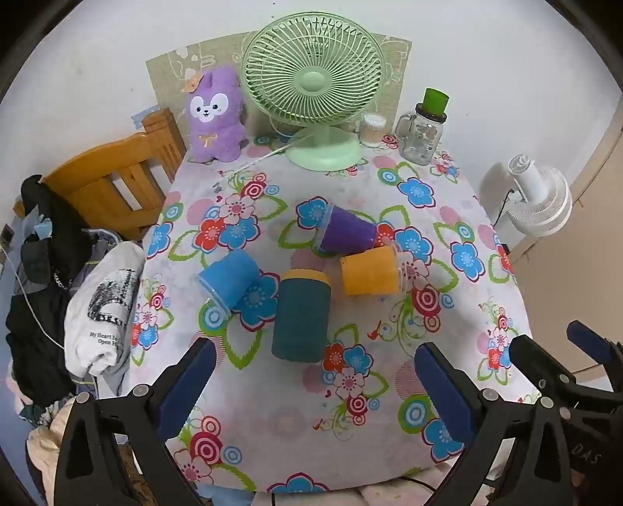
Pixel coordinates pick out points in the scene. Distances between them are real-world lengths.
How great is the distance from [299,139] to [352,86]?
0.732 ft

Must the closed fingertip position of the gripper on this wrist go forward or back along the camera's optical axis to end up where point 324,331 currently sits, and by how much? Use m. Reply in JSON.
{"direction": "forward", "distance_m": 0.156}

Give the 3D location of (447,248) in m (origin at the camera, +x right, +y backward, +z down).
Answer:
(0.247, -0.391, -0.042)

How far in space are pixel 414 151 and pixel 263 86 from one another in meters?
0.37

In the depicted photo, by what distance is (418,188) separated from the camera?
46.0 centimetres

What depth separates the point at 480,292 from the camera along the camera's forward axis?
0.35 m

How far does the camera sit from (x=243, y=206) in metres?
0.43

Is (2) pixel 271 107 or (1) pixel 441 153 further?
(1) pixel 441 153

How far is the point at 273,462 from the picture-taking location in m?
0.24

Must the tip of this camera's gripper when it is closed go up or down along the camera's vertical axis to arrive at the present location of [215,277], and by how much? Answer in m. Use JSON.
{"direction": "up", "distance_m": 0.026}

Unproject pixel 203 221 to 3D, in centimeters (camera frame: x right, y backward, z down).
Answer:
(-20.8, -41.1, -9.3)

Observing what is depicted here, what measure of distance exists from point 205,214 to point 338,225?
0.26 metres

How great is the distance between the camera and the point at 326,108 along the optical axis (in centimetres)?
31.4

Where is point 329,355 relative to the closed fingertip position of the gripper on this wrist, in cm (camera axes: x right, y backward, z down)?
(2.1, -17.7, 7.9)

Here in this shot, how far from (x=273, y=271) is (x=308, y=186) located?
0.644 feet

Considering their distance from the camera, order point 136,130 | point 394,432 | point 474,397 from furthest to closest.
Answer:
point 136,130, point 394,432, point 474,397

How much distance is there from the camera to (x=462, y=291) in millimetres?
351

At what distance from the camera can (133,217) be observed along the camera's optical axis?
0.68m

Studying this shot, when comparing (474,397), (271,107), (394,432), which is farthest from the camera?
(271,107)

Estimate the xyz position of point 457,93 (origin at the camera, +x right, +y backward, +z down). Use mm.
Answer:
(392, -427, -482)

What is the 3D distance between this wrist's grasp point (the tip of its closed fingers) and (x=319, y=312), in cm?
15.8

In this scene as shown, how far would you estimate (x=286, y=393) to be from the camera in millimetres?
283

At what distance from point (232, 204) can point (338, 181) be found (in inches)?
8.46

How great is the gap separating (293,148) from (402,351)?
1.512 feet

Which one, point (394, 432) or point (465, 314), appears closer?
point (394, 432)

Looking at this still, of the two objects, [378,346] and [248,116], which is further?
[248,116]

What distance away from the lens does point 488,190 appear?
76.7cm
